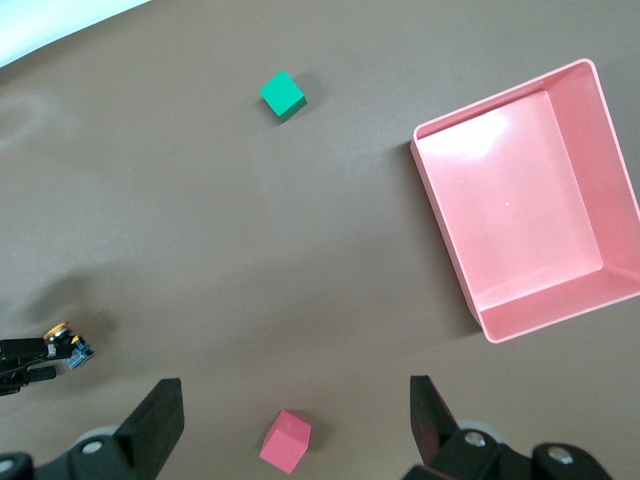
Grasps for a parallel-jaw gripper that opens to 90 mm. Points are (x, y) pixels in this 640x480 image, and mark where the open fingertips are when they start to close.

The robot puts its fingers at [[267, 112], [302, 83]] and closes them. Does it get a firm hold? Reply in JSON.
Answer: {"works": true}

